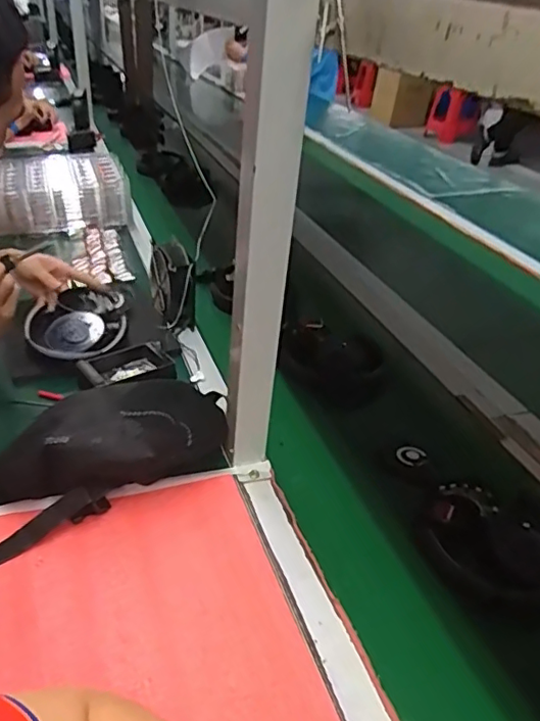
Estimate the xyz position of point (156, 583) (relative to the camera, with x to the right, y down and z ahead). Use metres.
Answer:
(-0.107, 0.213, 0.511)

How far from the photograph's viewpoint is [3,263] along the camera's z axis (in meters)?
0.76

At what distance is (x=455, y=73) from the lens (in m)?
0.35

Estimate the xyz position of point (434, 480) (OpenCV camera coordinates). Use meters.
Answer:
(0.190, 0.145, 0.692)

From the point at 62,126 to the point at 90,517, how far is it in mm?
2122

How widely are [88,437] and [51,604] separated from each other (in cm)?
17.0

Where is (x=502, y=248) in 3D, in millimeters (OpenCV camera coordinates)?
(480, -214, 1388)

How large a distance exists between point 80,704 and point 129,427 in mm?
317

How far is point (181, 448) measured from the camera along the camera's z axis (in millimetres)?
654

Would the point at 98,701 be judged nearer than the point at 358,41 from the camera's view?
Yes

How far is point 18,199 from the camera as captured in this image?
4.366 ft

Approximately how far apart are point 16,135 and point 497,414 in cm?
198.8

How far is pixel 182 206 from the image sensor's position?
1676 millimetres

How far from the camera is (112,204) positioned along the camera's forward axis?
137.1cm

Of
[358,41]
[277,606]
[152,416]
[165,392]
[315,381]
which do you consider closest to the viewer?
[358,41]

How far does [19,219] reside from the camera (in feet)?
4.45

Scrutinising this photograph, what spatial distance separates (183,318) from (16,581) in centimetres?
54.8

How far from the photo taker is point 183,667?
43.6cm

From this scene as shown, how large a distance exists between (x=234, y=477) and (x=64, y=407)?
0.683 ft

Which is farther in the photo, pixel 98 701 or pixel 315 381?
pixel 315 381

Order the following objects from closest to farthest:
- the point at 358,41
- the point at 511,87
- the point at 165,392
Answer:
the point at 511,87
the point at 358,41
the point at 165,392

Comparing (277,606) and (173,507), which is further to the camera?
(173,507)

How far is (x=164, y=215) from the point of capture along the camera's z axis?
65.45 inches
